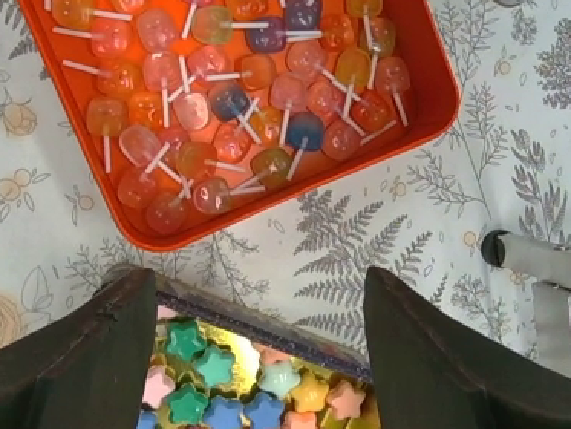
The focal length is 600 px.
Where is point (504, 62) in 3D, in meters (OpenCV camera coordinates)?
(0.134, -0.094, 0.371)

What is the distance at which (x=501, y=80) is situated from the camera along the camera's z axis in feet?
1.220

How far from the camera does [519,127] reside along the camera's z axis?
378 millimetres

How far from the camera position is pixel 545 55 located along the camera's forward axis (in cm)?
37.6

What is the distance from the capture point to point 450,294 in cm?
38.1

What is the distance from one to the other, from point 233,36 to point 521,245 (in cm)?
20.5

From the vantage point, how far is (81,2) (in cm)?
31.2

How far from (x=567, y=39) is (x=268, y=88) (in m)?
0.192

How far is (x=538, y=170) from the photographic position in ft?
1.257

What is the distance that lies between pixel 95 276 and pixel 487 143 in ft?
0.814

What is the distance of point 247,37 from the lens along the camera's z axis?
0.333 m

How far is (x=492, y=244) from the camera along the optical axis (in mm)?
378

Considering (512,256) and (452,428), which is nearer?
(452,428)

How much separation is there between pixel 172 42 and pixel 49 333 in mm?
255

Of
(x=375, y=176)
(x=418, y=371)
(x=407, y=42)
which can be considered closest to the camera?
(x=418, y=371)

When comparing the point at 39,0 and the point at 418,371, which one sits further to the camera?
the point at 39,0

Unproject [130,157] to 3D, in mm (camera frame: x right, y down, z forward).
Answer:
(-84, -31, 325)

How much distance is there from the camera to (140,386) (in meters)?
0.132

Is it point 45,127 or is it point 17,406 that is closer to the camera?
point 17,406

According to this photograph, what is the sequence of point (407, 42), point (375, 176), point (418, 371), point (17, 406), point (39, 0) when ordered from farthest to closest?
point (375, 176), point (407, 42), point (39, 0), point (418, 371), point (17, 406)

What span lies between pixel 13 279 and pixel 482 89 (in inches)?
11.72

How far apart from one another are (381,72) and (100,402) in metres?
0.288

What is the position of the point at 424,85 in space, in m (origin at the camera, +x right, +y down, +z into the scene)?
(0.078, -0.072, 0.337)
